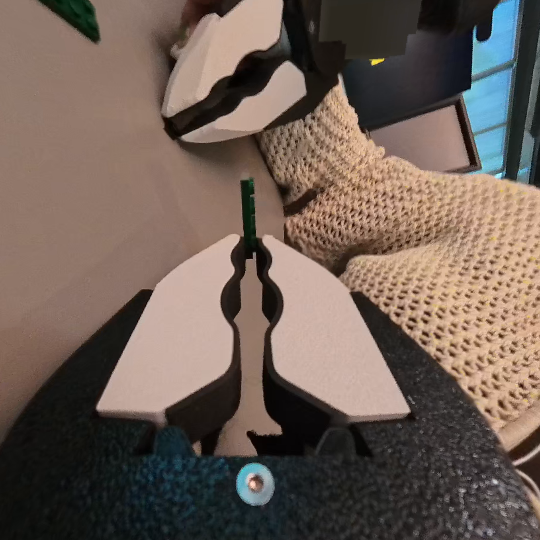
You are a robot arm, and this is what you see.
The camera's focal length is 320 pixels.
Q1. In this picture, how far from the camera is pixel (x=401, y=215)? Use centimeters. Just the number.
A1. 34.9

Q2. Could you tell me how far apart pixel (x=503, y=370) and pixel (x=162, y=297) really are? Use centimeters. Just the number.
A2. 23.3

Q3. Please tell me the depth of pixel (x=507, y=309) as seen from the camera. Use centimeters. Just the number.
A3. 24.7

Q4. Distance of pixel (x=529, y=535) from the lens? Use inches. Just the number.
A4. 2.0

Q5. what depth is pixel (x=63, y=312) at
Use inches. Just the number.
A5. 3.6

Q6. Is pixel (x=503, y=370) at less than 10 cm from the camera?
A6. No.

